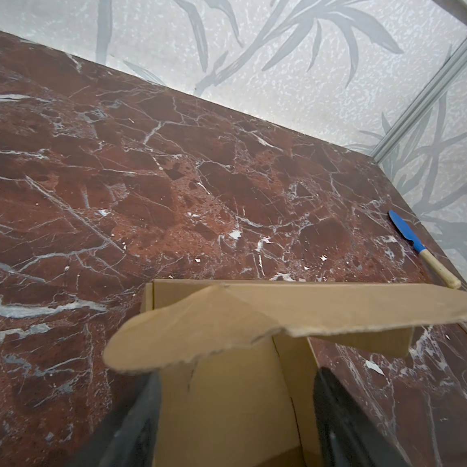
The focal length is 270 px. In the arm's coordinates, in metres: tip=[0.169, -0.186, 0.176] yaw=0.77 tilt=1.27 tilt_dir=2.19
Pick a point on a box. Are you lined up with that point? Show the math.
Box: pixel (258, 428)
Where the gripper would land if it went straight down: (235, 386)
Gap right in the image ≈ 0.105 m
Gap up in the image ≈ 0.022 m (measured parallel to the ground, though from here the point appears below the landing spot)
Image right, in the arm's axes = (cos(yaw), sin(yaw)) = (cos(0.77), sin(0.77)) = (0.718, 0.696)
Image up, in the arm's axes = (-sin(yaw), cos(yaw)) = (-0.696, 0.718)
Move = gap right · image right + gap up · image up = 0.105 · (0.718, 0.696) + 0.022 · (-0.696, 0.718) = (0.060, 0.089) m
Target = tip + move = (0.169, -0.186) + (0.060, 0.089) = (0.229, -0.097) m
Distance to move = √(0.060² + 0.089²) = 0.107 m
Lined up (within 0.02 m)? 0.107 ≥ 0.02, so no
